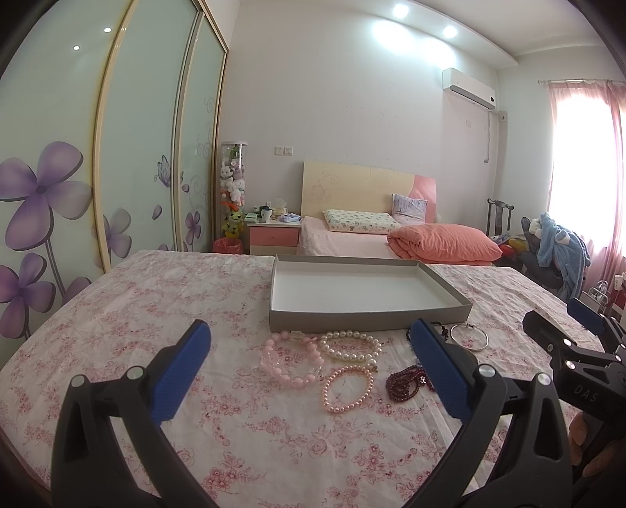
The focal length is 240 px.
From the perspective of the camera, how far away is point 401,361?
0.262 meters

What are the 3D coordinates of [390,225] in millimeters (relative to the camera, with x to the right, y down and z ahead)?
(673, -254, 1982)

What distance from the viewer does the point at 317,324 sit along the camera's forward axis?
30.3cm

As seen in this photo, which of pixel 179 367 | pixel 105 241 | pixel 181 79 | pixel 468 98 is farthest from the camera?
pixel 468 98

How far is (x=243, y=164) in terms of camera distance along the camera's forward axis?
6.649 ft

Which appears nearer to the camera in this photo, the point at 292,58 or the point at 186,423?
the point at 186,423

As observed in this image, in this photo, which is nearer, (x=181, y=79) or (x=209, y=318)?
(x=209, y=318)

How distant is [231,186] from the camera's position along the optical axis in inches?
79.96

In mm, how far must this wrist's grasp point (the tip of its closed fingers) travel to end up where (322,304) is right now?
252

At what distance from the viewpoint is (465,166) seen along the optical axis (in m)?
2.387

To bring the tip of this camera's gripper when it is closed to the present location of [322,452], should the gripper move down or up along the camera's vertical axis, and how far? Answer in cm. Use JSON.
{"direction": "down", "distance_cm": 12.9}

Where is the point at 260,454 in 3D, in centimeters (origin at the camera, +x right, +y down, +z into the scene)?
(-4.2, 16.3, 14.2)

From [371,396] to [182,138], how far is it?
5.737 feet

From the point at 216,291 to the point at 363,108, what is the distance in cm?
240.8

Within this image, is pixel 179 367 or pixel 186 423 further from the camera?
pixel 186 423

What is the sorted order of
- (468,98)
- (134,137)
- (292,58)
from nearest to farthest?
1. (134,137)
2. (292,58)
3. (468,98)

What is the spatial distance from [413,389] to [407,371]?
28 millimetres

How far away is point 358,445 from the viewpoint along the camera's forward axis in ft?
0.512

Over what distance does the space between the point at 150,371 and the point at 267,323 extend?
0.264 metres

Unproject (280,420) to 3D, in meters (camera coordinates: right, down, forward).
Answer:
(-0.028, 0.150, 0.179)

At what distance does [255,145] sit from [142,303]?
84.77 inches

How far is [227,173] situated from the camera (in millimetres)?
1981

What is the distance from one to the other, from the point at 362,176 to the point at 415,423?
2.327m

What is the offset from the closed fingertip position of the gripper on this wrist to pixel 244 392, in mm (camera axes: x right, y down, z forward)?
(-67, 102, 75)

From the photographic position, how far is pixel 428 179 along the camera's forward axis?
2.343m

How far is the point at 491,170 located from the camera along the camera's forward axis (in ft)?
7.978

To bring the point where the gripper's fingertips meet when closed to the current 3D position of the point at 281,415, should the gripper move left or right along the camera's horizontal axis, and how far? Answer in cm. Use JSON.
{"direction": "left", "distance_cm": 2.8}
